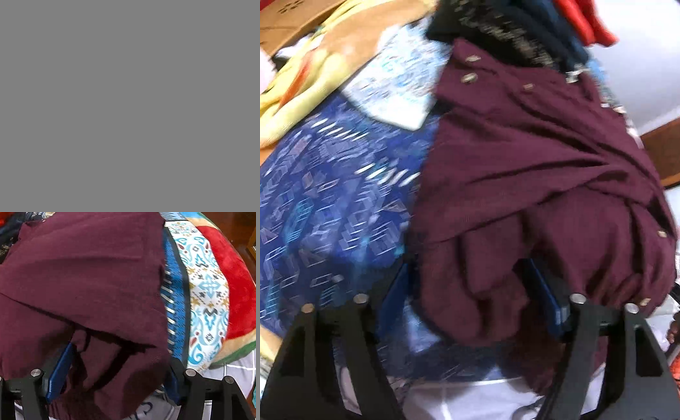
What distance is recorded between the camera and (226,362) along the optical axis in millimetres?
147

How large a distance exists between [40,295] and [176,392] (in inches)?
4.75

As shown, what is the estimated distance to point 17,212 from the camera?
0.905 feet

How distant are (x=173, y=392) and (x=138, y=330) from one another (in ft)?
0.143

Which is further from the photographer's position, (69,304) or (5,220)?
(5,220)

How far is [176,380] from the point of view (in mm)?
73

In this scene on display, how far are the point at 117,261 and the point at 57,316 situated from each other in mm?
64

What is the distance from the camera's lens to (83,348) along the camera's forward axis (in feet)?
0.338

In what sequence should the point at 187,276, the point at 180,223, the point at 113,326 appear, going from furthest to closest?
the point at 180,223
the point at 187,276
the point at 113,326

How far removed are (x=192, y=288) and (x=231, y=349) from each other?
0.285ft

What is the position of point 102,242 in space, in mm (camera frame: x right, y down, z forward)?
(-21, -64, 111)

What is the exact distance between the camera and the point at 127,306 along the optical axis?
9.3 centimetres

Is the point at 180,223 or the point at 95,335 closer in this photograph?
the point at 95,335

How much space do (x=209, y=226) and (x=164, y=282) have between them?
15.6 cm

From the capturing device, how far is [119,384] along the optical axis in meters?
0.095

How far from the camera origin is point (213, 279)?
12.2cm

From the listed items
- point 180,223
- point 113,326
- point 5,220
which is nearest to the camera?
point 113,326

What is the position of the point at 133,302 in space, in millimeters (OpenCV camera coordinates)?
(4, -9, 94)

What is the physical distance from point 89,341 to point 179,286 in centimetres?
9.6

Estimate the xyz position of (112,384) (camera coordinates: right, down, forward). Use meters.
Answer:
(-0.010, 0.051, 0.099)

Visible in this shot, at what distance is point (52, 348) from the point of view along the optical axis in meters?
0.103

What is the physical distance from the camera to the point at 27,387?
0.177ft
